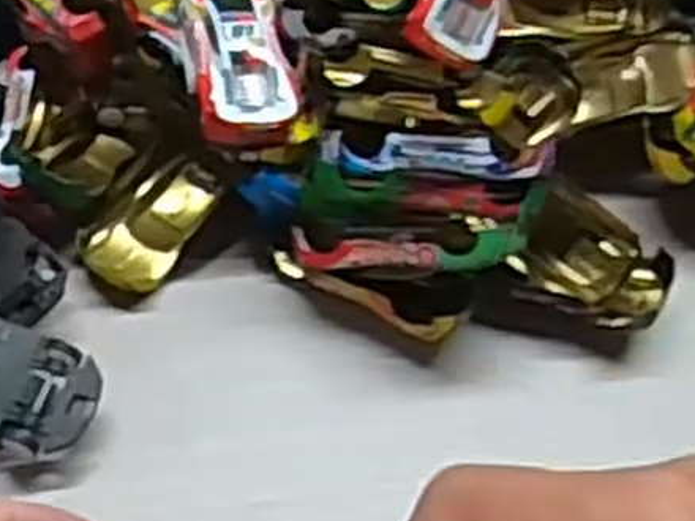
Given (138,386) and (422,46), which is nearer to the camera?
(138,386)

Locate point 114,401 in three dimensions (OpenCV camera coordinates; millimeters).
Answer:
(-63, 38, 340)

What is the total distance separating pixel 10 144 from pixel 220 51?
0.067m

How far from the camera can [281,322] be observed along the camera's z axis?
36.6 cm

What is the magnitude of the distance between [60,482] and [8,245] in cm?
6.7

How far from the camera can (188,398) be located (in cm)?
34.6

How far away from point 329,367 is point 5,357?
9.1cm

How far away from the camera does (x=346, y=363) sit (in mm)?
361

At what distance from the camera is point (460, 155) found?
341 millimetres

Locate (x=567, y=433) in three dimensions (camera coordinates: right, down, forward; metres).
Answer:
(0.060, 0.047, 0.360)

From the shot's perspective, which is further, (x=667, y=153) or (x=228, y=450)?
(x=667, y=153)

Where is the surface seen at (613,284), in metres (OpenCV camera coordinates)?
(0.075, 0.007, 0.373)

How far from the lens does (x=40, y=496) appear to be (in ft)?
1.049

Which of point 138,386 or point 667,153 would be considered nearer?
point 138,386

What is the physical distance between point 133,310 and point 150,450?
1.79 inches

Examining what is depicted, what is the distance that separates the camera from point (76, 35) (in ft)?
1.269

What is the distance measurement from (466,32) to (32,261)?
0.478 ft

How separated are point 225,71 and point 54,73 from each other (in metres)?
0.076

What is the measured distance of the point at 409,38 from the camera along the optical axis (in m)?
0.381

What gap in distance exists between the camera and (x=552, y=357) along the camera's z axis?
0.372 metres

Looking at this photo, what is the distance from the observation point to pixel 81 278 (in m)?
0.361
